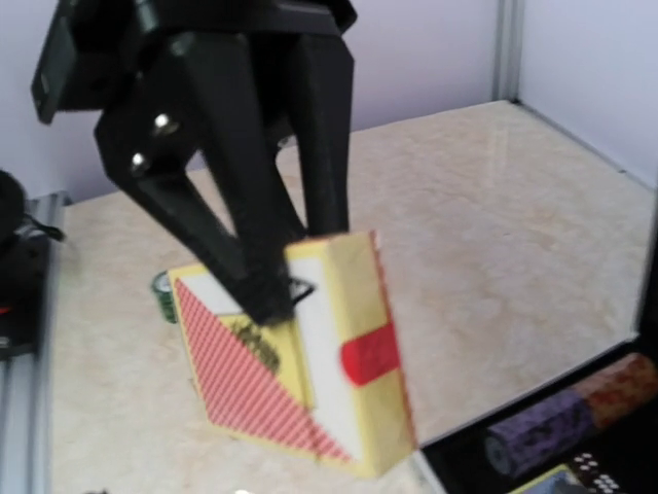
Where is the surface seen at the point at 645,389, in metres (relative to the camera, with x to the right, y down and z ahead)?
(0.231, 0.102, 0.335)

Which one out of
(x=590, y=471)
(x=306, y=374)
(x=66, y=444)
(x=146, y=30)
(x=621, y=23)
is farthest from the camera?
(x=621, y=23)

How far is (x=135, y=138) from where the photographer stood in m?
0.149

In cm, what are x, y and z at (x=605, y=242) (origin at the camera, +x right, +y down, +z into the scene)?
(30.2, -0.5, 52.4)

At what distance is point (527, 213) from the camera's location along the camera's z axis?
1.890ft

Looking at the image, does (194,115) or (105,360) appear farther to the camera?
(105,360)

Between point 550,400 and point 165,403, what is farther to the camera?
point 165,403

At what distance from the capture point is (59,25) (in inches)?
5.11

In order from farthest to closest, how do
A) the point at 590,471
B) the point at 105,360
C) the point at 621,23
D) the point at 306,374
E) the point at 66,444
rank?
1. the point at 621,23
2. the point at 105,360
3. the point at 66,444
4. the point at 590,471
5. the point at 306,374

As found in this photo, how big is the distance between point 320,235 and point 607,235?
0.488m

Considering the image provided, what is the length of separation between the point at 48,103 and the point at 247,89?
66mm

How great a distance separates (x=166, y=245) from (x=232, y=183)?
478mm

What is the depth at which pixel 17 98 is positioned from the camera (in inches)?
24.52

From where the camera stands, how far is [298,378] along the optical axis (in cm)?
14.6

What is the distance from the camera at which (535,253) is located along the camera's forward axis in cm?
52.0

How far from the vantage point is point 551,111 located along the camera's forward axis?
775 mm

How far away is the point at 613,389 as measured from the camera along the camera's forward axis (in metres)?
0.333

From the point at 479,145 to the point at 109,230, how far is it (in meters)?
0.504

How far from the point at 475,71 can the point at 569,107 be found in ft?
0.566

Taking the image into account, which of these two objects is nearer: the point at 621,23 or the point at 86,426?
the point at 86,426

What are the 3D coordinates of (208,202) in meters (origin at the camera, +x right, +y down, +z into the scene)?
(-0.146, -0.056, 0.650)

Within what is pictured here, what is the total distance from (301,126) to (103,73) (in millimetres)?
63

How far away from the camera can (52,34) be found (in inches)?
5.30
